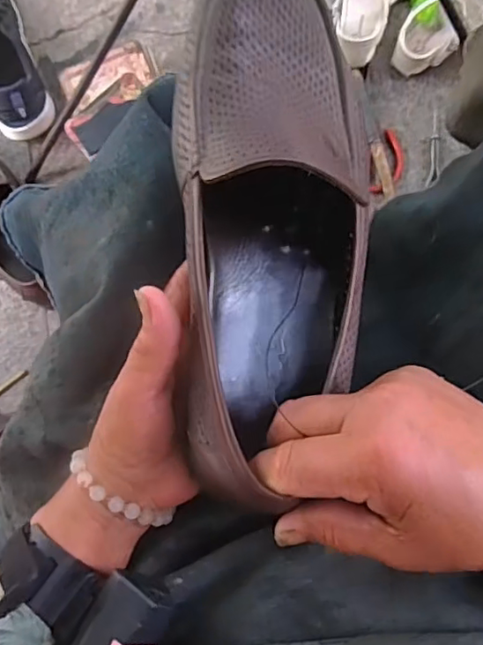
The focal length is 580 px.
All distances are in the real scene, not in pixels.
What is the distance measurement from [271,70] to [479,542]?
0.232 metres

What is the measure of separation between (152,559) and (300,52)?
278mm

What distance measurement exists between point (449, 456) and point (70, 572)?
0.193m

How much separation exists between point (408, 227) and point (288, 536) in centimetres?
25.8

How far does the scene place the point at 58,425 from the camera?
1.079ft

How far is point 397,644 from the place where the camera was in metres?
0.256

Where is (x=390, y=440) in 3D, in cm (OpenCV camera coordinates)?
(5.5, 4.4, 21.2)

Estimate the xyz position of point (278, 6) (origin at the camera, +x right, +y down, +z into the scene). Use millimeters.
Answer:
(19, -158, 301)

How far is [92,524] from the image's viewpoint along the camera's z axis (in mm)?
290

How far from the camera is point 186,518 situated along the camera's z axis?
0.317 meters

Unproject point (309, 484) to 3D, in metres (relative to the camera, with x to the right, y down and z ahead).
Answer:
(0.026, 0.064, 0.223)

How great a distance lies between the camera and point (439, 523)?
0.688 ft

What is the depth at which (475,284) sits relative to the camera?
0.375m

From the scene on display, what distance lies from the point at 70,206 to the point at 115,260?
0.214ft

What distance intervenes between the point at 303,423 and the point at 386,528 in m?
0.052

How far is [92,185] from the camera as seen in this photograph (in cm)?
35.9

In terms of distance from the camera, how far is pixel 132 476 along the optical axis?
28.9cm

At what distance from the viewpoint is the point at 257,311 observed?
0.994 feet
